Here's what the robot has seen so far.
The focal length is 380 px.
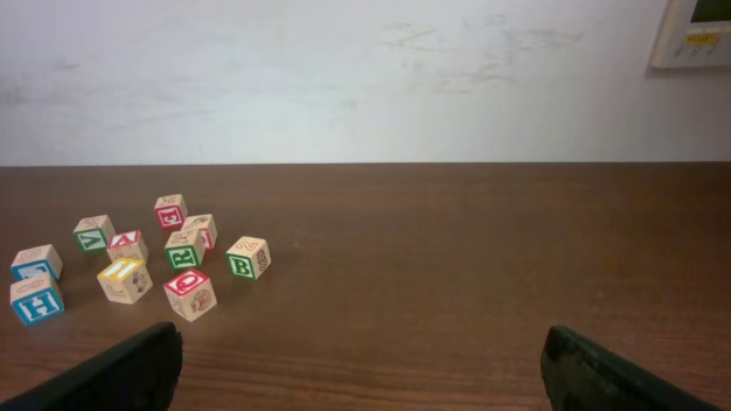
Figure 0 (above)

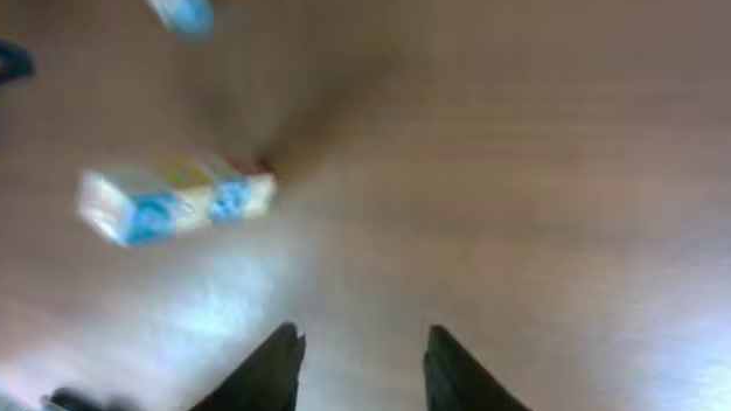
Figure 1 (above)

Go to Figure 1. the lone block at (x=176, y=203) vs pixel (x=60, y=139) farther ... pixel (x=60, y=139)
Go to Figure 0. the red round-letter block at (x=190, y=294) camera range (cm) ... 32.6
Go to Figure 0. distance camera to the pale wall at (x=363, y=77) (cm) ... 56.6
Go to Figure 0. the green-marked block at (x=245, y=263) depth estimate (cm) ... 37.1
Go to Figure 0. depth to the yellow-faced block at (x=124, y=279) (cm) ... 34.5
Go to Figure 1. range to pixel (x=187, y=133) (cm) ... 31.4
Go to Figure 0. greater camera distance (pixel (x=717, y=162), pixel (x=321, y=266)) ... pixel (x=717, y=162)
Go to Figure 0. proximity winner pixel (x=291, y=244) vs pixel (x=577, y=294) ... pixel (x=577, y=294)
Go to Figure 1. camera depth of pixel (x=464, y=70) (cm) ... 20.6
